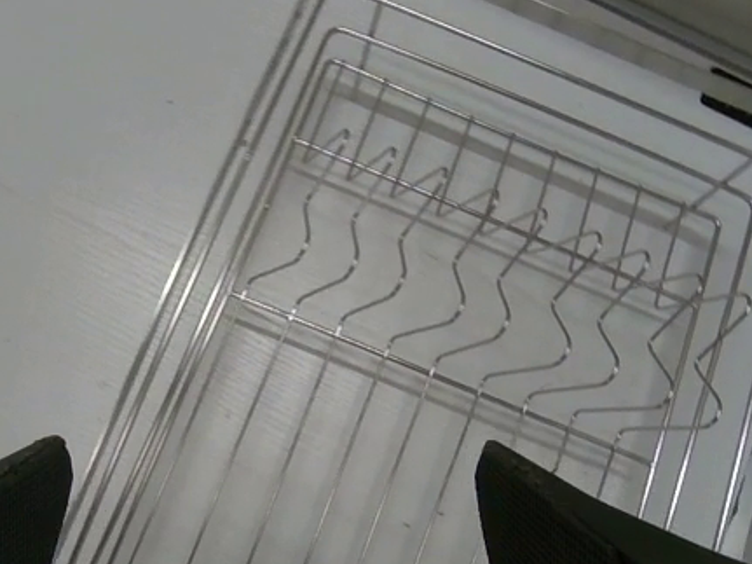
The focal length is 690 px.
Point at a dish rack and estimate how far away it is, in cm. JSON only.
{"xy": [464, 240], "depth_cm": 44.5}
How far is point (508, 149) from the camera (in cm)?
45.4
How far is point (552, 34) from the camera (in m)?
0.475
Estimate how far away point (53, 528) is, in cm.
13.9
